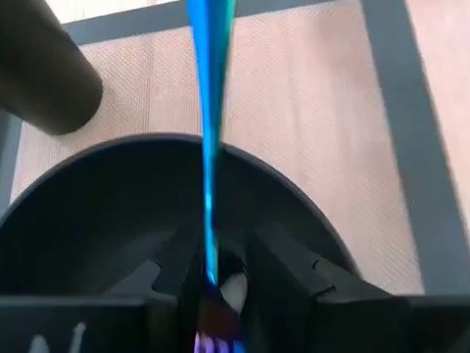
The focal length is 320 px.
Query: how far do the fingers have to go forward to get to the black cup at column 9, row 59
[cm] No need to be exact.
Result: roughly 7 centimetres
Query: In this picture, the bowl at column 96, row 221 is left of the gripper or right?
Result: left
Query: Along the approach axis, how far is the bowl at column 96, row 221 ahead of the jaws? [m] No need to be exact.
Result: roughly 0.03 metres
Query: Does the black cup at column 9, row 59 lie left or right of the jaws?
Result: left
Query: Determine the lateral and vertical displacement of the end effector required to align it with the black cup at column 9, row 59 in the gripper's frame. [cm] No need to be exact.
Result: left: 10 centimetres and up: 6 centimetres
